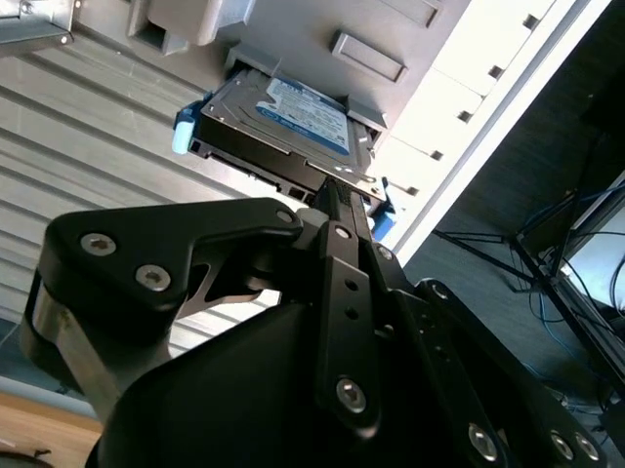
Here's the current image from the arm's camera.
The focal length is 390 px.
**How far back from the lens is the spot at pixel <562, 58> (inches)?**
The spot at pixel <562, 58> sits about 11.7 inches away.

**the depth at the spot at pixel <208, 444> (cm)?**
About 5.4 centimetres.

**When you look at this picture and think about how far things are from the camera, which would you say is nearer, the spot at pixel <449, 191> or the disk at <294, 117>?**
It looks like the disk at <294, 117> is nearer.

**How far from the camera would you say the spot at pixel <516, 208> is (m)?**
Roughly 1.246 metres.

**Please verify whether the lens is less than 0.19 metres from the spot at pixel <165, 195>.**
No

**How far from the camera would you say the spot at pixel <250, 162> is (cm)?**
I'd estimate 19.0 centimetres.

